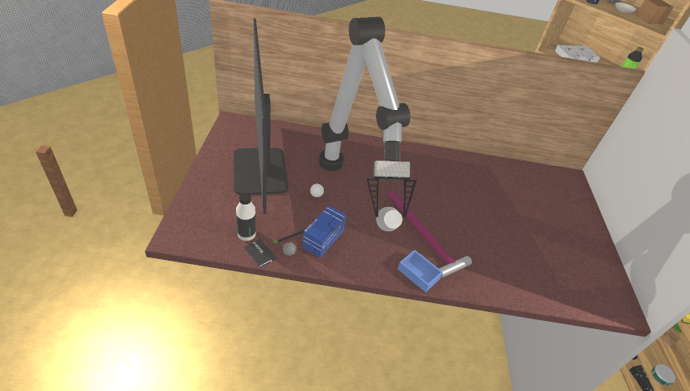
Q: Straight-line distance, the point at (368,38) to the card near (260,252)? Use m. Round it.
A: 0.6 metres.
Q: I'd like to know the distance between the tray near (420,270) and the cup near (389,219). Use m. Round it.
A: 0.2 metres.
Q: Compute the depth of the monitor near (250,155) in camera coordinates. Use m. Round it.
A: 1.5 metres.
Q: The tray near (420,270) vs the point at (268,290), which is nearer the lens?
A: The tray near (420,270).
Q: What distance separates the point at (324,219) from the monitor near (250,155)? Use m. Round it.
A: 0.4 metres.
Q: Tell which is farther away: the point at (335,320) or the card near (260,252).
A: The point at (335,320).
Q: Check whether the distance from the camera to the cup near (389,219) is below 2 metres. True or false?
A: True.
